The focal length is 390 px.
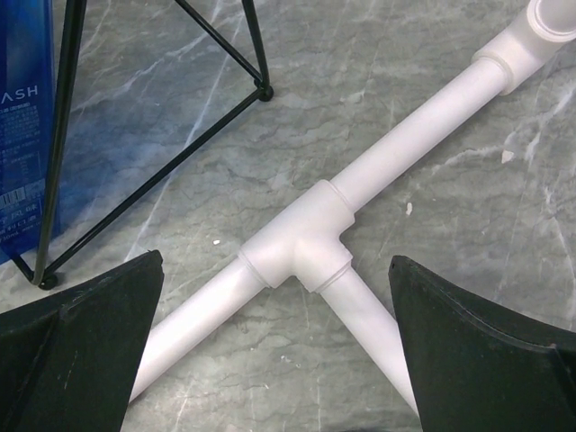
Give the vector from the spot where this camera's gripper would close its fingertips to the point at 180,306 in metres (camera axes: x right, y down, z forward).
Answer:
(-0.060, 0.037, 0.088)

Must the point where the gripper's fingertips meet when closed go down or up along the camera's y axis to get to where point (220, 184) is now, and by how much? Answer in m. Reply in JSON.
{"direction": "up", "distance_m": 0.040}

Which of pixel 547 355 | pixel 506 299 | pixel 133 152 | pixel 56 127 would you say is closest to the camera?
pixel 547 355

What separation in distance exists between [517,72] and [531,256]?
0.382ft

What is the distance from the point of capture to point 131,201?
251 millimetres

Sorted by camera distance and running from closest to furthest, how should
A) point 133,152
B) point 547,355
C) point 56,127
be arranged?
point 547,355, point 56,127, point 133,152

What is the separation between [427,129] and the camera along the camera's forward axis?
0.237 m

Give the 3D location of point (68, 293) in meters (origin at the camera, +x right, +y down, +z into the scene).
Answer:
(-0.056, 0.020, 0.100)

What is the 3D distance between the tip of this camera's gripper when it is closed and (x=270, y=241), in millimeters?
78

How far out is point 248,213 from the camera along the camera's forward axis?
0.263 m

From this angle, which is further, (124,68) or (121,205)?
(124,68)

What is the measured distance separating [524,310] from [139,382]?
0.243 m

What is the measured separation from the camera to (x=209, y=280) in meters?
0.238

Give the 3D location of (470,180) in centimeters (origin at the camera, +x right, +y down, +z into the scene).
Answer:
(12.1, -2.4, 25.9)

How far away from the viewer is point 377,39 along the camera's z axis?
27.1 centimetres

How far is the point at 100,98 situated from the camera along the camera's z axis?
27.6cm

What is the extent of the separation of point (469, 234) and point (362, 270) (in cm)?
7.4

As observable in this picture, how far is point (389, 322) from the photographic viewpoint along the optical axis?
8.90 inches

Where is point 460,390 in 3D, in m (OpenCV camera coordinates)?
(0.039, 0.040, 0.088)

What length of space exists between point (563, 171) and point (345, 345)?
0.606 ft

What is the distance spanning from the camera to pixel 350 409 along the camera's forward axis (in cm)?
24.7

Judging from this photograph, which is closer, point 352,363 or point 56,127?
point 56,127

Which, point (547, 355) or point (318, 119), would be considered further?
point (318, 119)

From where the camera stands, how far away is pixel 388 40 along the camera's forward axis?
10.66 inches

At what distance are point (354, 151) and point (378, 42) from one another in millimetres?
80

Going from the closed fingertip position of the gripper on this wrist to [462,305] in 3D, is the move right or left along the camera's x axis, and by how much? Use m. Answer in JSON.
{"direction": "right", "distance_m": 0.047}

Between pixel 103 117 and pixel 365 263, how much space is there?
0.208m
